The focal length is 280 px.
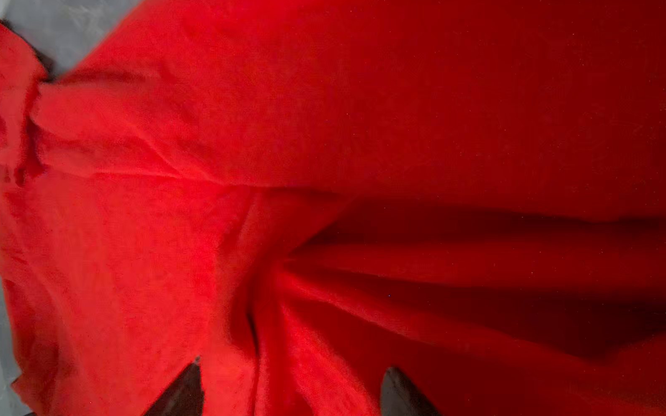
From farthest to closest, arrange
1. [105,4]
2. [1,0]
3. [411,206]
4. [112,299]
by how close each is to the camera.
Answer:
[1,0], [112,299], [105,4], [411,206]

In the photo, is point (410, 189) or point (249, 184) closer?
point (410, 189)

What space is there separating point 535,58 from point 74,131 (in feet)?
0.851

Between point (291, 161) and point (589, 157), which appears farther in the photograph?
point (291, 161)

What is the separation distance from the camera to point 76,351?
23.5cm

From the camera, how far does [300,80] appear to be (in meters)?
0.118

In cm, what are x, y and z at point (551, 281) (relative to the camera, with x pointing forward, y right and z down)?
(9.4, 6.4, 2.1)

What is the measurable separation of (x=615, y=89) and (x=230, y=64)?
132 millimetres

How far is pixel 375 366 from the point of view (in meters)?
0.116

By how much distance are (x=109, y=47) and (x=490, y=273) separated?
22.1 centimetres

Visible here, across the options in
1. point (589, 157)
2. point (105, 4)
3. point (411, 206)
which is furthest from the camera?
point (105, 4)

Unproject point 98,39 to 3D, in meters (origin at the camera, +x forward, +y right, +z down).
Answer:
(0.179, -0.163, -0.110)

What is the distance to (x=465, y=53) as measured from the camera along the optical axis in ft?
0.317

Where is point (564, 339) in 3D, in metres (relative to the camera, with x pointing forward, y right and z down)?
(0.095, 0.068, 0.037)

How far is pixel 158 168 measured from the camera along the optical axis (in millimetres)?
153

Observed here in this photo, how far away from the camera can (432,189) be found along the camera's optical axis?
0.105 meters

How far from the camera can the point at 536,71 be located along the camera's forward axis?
0.091 meters

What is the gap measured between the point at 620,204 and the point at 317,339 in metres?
0.106

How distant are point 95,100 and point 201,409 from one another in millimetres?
178

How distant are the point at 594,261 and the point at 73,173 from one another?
0.299m

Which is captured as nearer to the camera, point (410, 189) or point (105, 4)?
point (410, 189)

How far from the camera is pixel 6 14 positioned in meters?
0.242

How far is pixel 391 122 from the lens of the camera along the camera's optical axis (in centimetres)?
10.7
